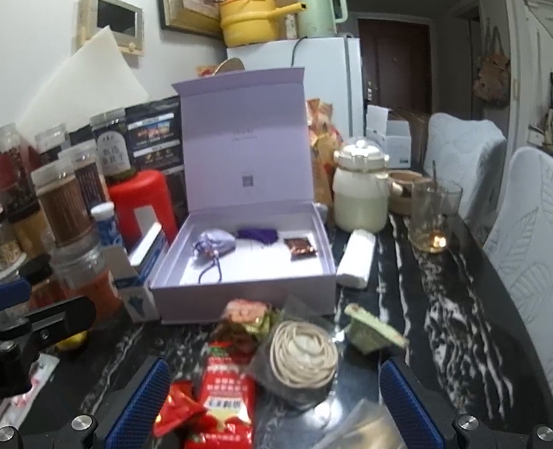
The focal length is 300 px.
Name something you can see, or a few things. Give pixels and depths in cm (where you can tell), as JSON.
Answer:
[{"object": "small dark packet", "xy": [299, 248], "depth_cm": 47.1}, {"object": "red canister", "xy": [142, 205], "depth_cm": 41.8}, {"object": "glass", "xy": [431, 224]}, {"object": "green packet", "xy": [373, 332], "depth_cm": 27.3}, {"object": "crumpled wrapper", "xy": [247, 315], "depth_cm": 27.5}, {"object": "white pot", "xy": [360, 195], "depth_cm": 47.6}]

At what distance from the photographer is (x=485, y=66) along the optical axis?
164.5cm

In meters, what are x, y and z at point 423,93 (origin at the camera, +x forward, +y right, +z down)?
(3.343, 1.868, -1.773)

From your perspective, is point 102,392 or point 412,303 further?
point 412,303

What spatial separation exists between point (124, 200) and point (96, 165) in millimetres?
72

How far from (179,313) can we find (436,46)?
13.449ft

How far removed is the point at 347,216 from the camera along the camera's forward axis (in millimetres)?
507

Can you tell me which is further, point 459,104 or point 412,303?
point 459,104

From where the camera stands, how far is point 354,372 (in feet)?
0.882

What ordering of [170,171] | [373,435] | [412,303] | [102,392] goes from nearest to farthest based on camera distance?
[373,435] < [102,392] < [412,303] < [170,171]

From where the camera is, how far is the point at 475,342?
0.278 metres

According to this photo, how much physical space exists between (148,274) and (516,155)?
62.6 cm

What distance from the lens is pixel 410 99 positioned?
344.2cm

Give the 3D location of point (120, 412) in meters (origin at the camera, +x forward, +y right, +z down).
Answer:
(0.068, -0.047, 0.054)

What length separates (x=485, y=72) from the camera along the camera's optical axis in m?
1.654

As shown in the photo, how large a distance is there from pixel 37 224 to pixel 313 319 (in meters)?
0.432

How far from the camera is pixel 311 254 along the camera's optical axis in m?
0.469

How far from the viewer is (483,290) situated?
358 millimetres
